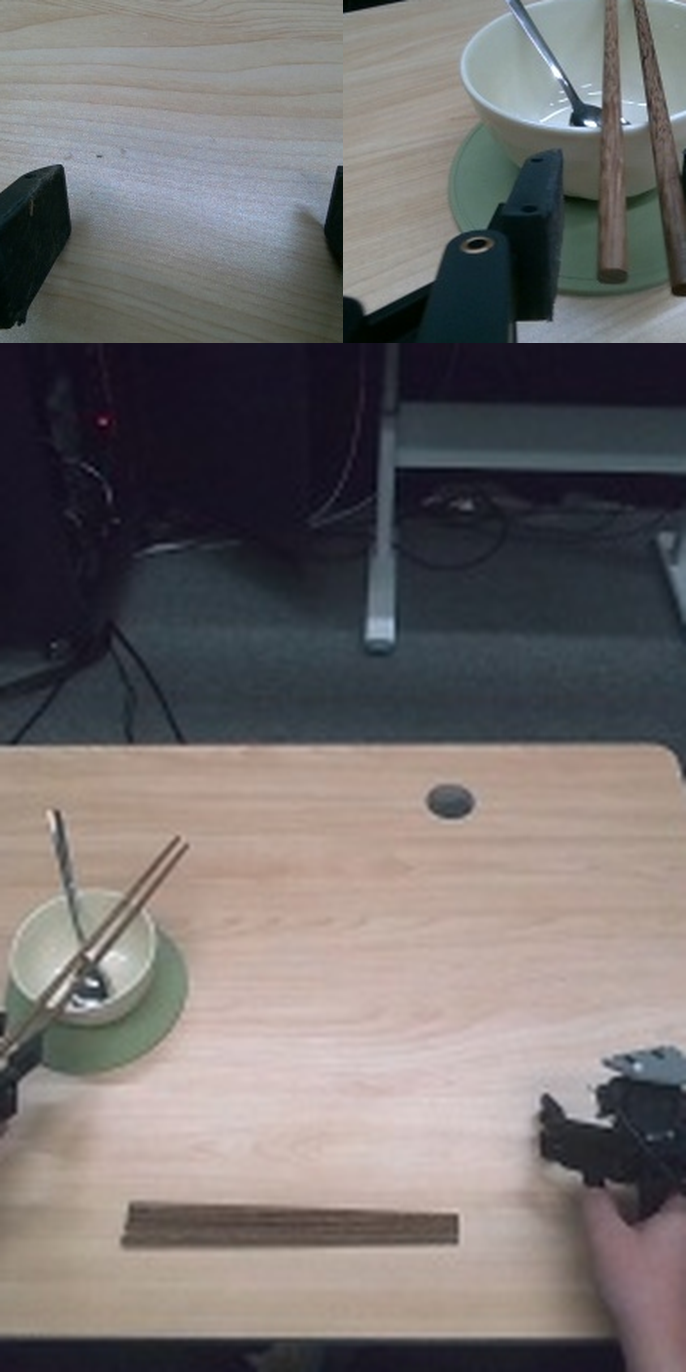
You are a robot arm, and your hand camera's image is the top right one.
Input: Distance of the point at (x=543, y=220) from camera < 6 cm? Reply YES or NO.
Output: NO
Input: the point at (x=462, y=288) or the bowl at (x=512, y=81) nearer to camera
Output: point at (x=462, y=288)
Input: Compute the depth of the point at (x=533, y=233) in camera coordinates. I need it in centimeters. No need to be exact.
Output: 8
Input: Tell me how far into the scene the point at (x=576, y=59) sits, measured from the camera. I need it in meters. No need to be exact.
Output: 0.22
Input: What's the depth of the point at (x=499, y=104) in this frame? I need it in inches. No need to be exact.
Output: 8
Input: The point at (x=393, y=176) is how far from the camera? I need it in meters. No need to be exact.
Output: 0.23
